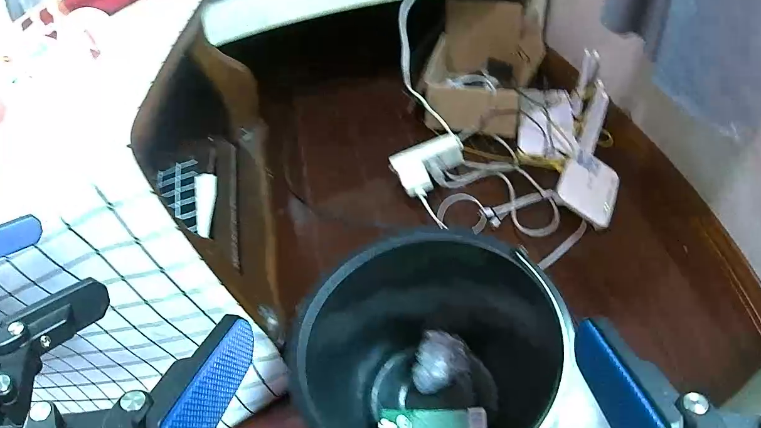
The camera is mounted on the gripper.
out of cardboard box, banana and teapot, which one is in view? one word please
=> box
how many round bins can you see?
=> there's one round bin.
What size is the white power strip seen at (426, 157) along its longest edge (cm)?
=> Around 13.5 cm.
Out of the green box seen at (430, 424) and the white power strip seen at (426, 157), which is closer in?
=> The green box.
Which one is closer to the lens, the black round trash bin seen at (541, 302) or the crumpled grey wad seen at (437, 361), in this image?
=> The black round trash bin.
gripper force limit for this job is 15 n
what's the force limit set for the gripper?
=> 15 n
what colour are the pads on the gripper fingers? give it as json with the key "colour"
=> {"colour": "blue"}
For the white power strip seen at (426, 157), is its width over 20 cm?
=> No.
